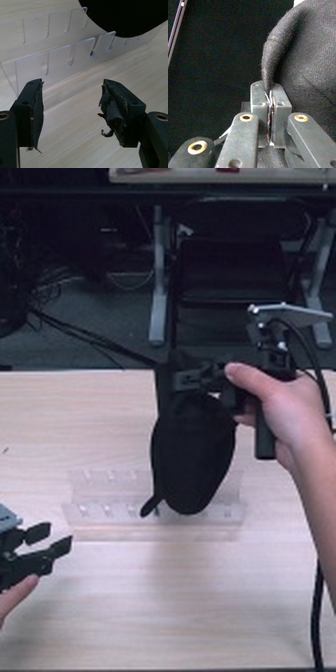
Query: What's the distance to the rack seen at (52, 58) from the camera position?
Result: Somewhere near 17.0 cm.
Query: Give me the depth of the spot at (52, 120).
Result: Looks like 18.8 cm.
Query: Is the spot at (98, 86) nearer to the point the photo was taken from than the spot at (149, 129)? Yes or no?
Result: no
